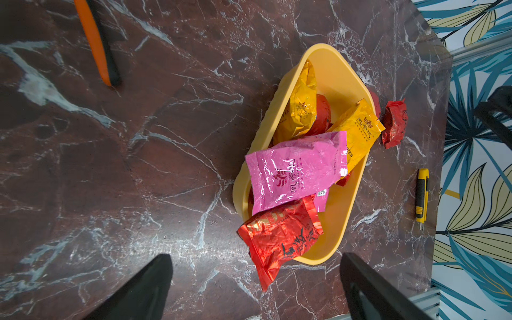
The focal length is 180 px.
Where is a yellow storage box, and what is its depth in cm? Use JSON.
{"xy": [342, 87], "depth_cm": 27.6}
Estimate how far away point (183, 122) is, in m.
0.209
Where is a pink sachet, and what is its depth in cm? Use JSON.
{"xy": [296, 169], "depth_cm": 16.9}
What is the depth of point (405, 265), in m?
0.468
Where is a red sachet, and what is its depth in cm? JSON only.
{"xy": [280, 234], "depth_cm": 16.4}
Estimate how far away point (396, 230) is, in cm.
44.4
